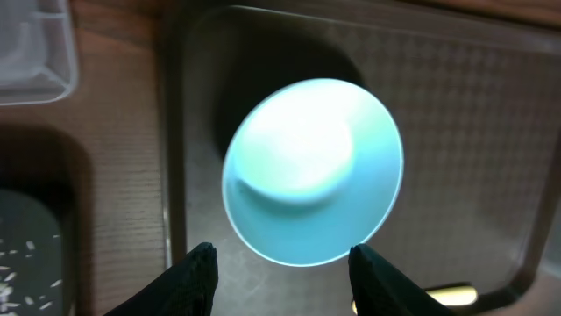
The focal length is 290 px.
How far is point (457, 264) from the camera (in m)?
0.306
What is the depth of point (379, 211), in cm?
20.0
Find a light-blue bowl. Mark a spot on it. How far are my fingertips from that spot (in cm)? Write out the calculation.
Where the fingertips would meet: at (279, 259), depth ≈ 9.5 cm
Light-blue bowl: at (301, 231), depth ≈ 21.0 cm
Ahead = object depth - fingertip depth = 21.0 - 9.5 = 11.5 cm
Right of the fingertips ≈ 1.4 cm
Down from the fingertips ≈ 2.0 cm
Distance = sqrt(ahead^2 + right^2 + down^2) = sqrt(11.5^2 + 1.4^2 + 2.0^2) = 11.8 cm
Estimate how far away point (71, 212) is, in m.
0.178
